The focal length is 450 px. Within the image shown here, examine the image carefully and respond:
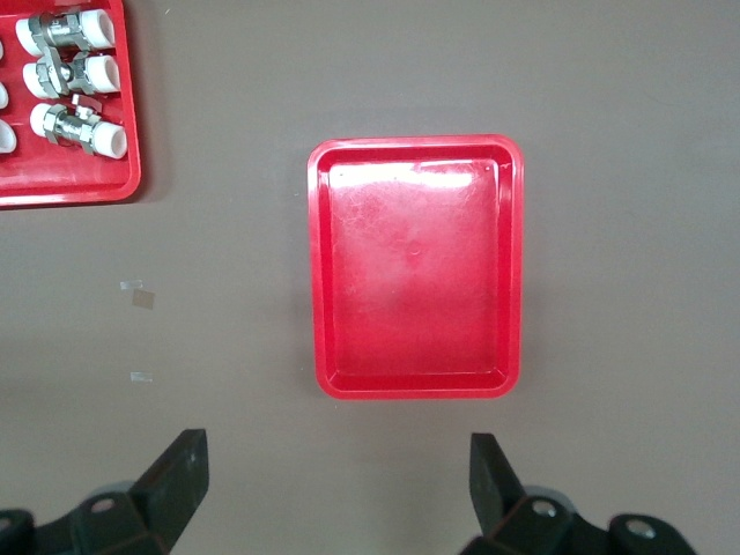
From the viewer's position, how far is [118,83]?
0.545 meters

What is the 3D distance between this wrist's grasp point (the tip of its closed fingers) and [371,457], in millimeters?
503

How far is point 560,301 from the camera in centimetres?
58.7

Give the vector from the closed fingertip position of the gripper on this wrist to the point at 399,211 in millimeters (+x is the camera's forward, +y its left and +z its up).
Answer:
(416, -45, 148)

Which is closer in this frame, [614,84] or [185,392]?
[614,84]

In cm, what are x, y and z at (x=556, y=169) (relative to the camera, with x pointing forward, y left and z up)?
(56.4, -23.3, 13.9)

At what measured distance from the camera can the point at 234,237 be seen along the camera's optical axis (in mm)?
596

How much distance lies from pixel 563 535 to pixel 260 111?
576mm

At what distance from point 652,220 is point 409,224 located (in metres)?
0.310

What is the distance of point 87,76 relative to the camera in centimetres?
52.5

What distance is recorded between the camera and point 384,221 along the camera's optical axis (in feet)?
1.910

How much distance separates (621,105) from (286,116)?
42.0 cm

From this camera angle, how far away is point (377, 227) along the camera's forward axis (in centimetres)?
58.4

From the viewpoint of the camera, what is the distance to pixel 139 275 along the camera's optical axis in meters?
0.609

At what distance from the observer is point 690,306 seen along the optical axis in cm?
58.1

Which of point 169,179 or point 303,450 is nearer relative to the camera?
point 169,179

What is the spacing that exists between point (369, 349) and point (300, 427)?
151 mm

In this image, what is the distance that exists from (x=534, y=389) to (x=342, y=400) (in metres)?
0.262

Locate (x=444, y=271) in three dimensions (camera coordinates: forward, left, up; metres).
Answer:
(0.588, -0.094, 0.011)

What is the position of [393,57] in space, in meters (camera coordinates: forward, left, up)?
(0.554, -0.026, 0.276)

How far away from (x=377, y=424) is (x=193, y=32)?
0.568m

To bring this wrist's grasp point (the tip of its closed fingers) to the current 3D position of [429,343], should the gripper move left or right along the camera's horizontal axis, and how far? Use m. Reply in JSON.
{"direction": "right", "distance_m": 0.087}

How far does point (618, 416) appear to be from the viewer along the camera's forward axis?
60.6 cm

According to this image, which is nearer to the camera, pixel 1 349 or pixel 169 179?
pixel 169 179

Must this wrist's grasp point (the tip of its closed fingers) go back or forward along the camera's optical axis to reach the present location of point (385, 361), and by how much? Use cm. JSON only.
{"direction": "forward", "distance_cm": 44.4}
